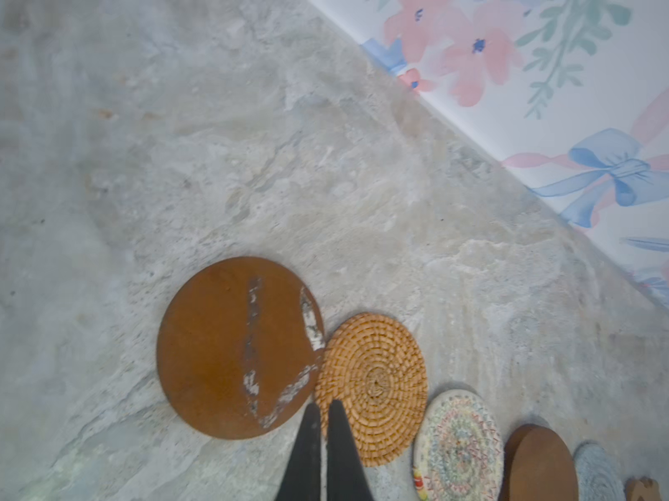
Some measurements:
The depth of point (187, 383) is 16 centimeters.
From the viewpoint of this photo, point (355, 68) is 29 centimeters away.
The distance from the camera to the scuffed brown disc @ (236, 346) is 18 centimeters.
From point (564, 195) to the scuffed brown disc @ (236, 346) it is 48 centimeters.
From the lens, point (556, 408) is about 33 centimeters away.
Between point (564, 195) and point (16, 308), the nearer to the camera turns out to be point (16, 308).
The distance from the camera to point (497, 240) is 34 centimeters.
